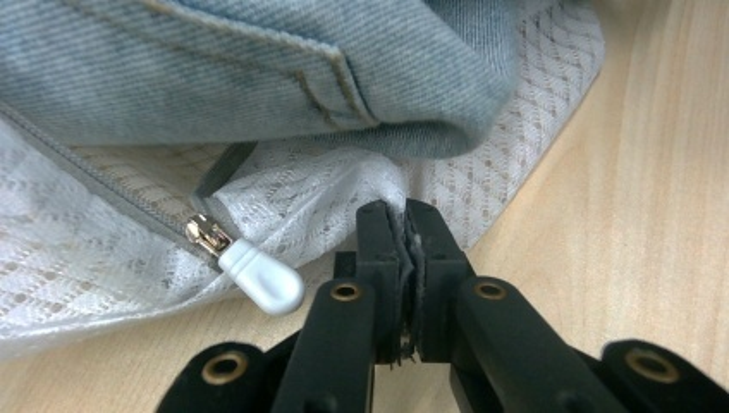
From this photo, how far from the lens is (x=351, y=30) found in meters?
0.067

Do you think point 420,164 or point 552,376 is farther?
point 420,164

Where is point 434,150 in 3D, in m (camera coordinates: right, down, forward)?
(0.018, -0.014, 0.095)

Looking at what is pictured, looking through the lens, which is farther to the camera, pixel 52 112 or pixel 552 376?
pixel 52 112

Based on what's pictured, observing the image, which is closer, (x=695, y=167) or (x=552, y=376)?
(x=552, y=376)

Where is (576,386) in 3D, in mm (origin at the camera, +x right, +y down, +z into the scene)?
(28, 24, 49)

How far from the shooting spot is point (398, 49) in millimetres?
71

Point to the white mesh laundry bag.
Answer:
(112, 250)

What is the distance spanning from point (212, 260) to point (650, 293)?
12.3 cm

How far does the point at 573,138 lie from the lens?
12.5 centimetres

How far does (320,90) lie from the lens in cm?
7.5

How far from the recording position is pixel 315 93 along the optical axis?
0.076 m

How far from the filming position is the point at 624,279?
0.359ft

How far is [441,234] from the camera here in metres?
0.082

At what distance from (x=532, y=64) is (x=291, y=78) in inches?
3.62

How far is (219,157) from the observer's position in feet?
0.347

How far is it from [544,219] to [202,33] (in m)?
0.105

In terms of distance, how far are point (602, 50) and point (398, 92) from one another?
4.06 inches
